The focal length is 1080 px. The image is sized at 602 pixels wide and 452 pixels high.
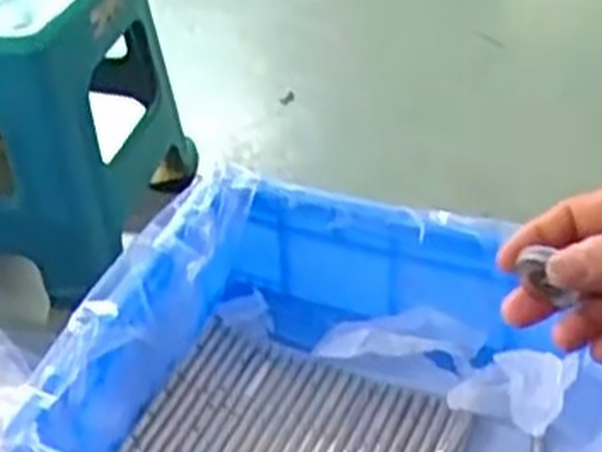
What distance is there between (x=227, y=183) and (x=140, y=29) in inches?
12.90

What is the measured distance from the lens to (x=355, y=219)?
815mm

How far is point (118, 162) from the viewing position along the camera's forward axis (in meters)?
1.19

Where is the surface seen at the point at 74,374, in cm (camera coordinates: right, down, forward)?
(-14.8, 9.6, 69.9)

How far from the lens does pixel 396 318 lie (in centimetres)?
83.6

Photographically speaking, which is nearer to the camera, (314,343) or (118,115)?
(314,343)

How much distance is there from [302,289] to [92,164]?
258 millimetres

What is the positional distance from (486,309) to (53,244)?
42.6cm

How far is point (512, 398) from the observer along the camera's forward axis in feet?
2.57

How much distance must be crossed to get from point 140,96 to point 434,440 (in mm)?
589

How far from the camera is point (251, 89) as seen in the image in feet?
4.86

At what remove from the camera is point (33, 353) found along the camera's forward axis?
33.55 inches

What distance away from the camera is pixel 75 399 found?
703mm

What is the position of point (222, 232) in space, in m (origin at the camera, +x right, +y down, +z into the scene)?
(-0.059, 0.005, 0.805)

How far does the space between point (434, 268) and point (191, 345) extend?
0.20 m

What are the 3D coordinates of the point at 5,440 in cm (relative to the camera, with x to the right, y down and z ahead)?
(-18.2, 13.2, 66.1)

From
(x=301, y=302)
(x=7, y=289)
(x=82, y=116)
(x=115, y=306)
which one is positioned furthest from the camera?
(x=7, y=289)

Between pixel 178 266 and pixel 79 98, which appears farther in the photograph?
pixel 79 98

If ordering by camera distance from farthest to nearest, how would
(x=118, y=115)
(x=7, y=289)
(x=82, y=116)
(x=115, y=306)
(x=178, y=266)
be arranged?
(x=118, y=115) → (x=7, y=289) → (x=82, y=116) → (x=178, y=266) → (x=115, y=306)

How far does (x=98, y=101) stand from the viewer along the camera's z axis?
4.185 ft

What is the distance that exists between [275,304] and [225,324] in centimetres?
4.6

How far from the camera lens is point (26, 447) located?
2.144 ft

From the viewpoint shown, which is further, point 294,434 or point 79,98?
point 79,98
